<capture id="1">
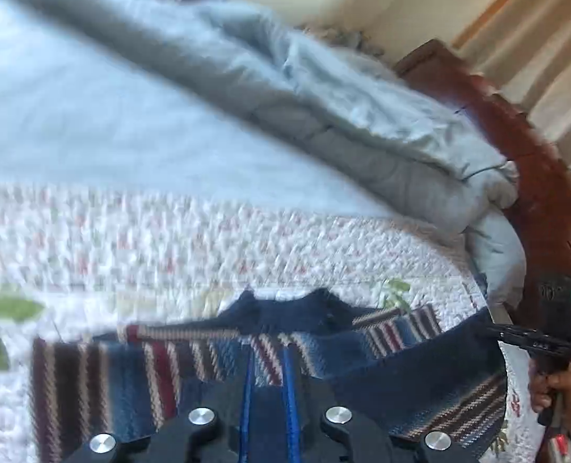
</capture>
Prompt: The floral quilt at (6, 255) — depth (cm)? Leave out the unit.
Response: 23.0

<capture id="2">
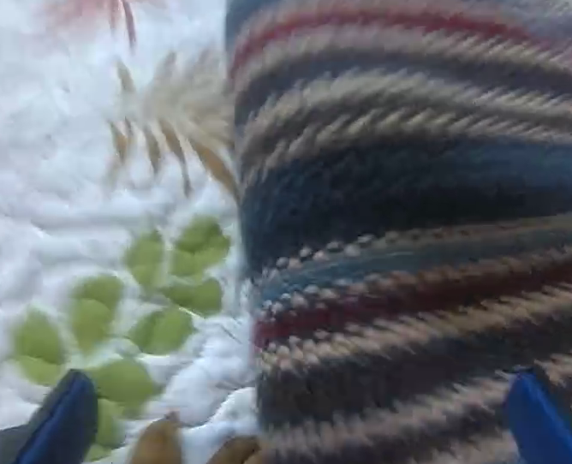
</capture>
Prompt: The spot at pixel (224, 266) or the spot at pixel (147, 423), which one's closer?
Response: spot at pixel (147, 423)

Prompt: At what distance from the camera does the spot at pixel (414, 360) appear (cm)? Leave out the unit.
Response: 12.8

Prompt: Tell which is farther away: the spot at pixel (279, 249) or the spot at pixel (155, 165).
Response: spot at pixel (155, 165)

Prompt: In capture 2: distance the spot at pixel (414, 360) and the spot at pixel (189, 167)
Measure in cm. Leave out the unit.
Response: 12.0

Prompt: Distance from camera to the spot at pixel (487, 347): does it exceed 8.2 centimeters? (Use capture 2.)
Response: yes

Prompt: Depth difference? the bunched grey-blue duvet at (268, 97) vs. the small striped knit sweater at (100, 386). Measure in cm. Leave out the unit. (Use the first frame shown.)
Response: 50.3

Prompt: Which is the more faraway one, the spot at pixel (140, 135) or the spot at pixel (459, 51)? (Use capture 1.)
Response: spot at pixel (459, 51)

